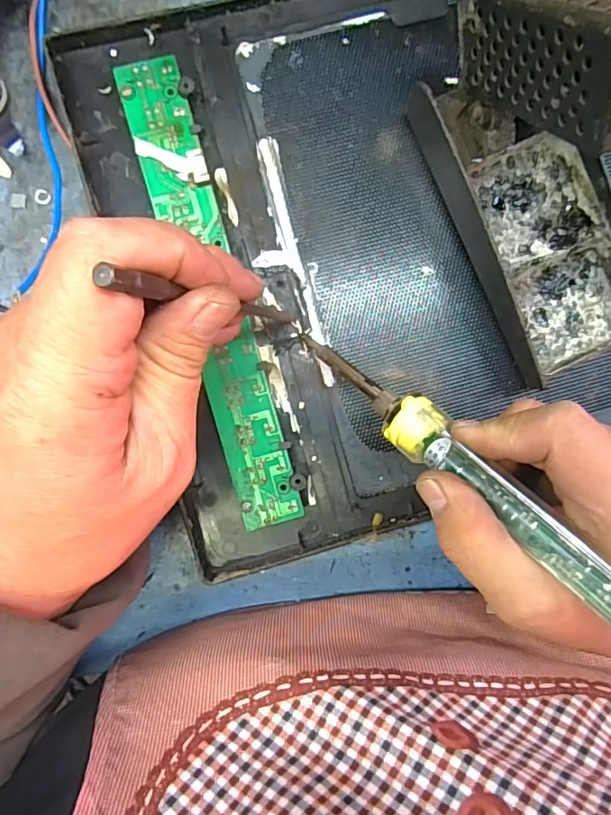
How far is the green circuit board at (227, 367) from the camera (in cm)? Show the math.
Edges: (143, 59), (278, 523)
Physical size ≈ 24.4 cm
Apparent size = √((278 − 143)² + (523 − 59)²) = 483 px
Focal length ≈ 530 px
Distance from the camera = focal length × physical size ÷ apparent size = 530 × 24.4 ÷ 483 = 26.8 cm
